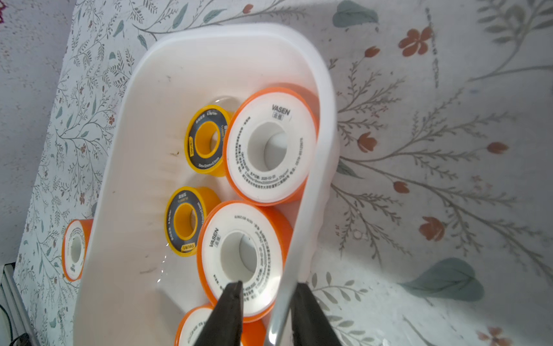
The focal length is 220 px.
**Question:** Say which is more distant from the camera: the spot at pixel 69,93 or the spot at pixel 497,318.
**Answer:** the spot at pixel 69,93

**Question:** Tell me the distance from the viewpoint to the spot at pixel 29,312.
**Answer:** Approximately 378 mm.

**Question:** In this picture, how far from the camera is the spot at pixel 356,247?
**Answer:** That's 136 mm.

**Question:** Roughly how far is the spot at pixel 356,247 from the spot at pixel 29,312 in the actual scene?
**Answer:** Roughly 598 mm.

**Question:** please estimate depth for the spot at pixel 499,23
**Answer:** Its depth is about 117 mm.

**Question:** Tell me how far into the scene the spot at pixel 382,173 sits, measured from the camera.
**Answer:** 134 mm or so.

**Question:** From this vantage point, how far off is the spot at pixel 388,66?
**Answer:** About 139 mm.

